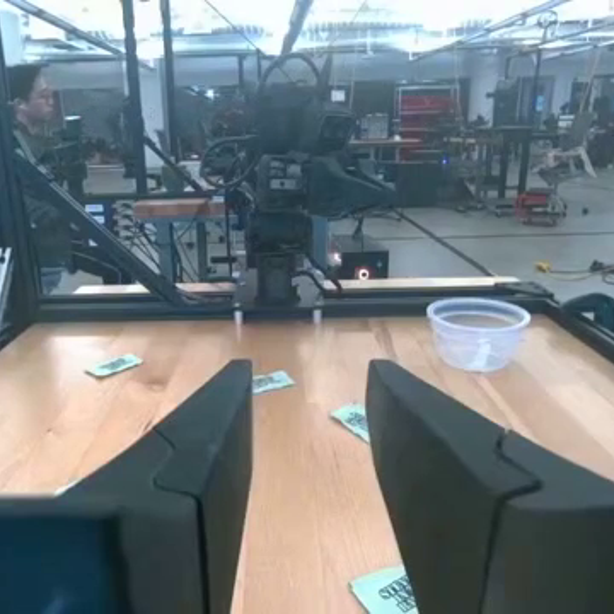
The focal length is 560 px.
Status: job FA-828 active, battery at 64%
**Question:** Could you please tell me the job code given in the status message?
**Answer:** FA-828

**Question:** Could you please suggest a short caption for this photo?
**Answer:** Robot gripper over a wooden work surface

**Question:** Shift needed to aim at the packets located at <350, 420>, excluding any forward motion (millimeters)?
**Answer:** right: 71, down: 217

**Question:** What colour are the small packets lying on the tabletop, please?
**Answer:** Pale green

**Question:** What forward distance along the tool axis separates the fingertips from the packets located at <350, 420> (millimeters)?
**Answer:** 338

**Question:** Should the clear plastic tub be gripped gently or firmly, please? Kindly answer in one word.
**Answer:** Gently

